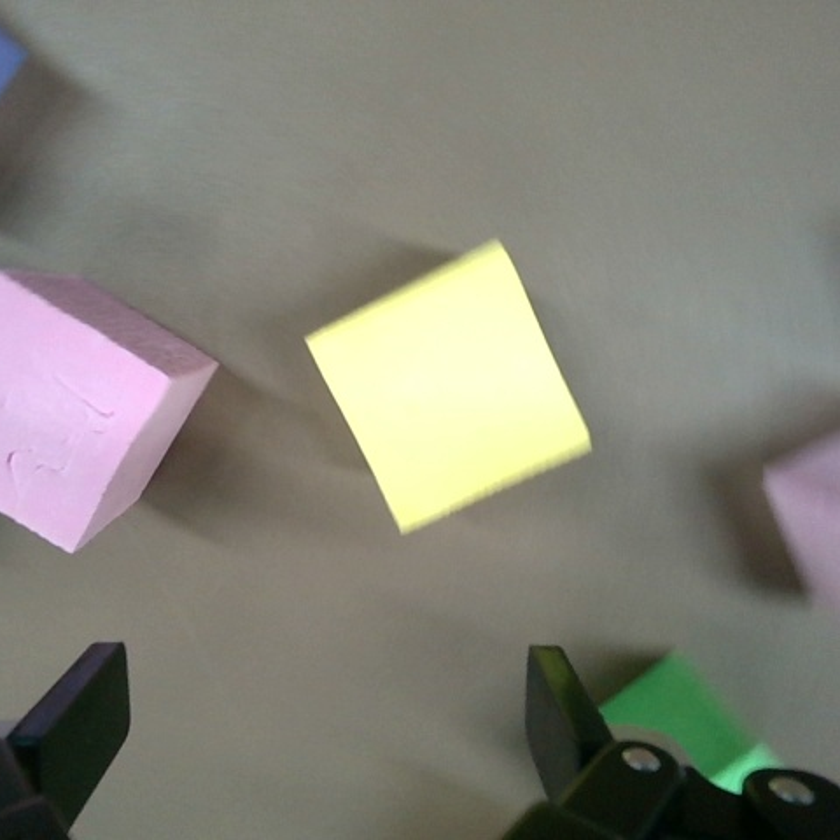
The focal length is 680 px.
What does the yellow block @ (443, 377) measure across, in inches? Digits only.
2.3
what is distance of the yellow block @ (443, 377) to the camera
Give it in inches. Digits only.
7.3
